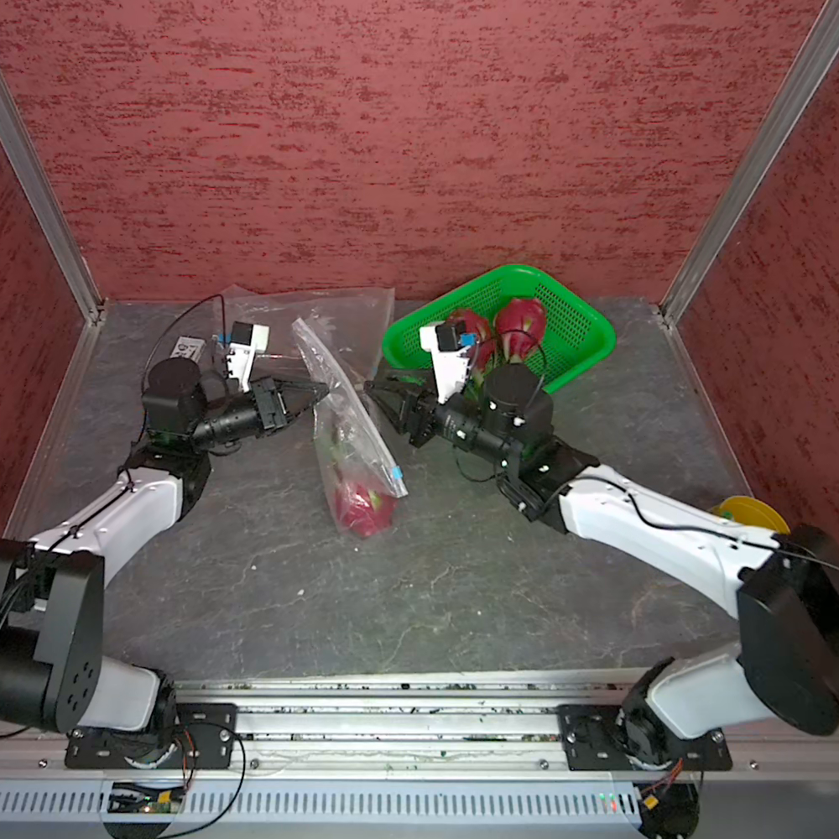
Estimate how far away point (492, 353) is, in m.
1.103
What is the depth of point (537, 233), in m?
1.127
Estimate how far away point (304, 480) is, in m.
0.983
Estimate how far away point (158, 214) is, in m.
1.101
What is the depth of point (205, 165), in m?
1.017
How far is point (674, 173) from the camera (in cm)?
103.6
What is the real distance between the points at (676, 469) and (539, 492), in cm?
53.3
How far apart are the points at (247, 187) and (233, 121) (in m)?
0.118
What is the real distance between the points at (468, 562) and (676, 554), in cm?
42.9
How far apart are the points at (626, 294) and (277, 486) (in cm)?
80.9
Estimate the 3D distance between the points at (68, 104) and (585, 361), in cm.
92.9
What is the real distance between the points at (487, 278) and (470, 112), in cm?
32.2
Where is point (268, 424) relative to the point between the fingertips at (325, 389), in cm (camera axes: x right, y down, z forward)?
-6.4, 3.8, -7.2
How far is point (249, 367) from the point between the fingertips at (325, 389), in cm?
10.5
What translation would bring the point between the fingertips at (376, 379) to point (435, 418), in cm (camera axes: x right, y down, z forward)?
6.6, 4.3, -7.3
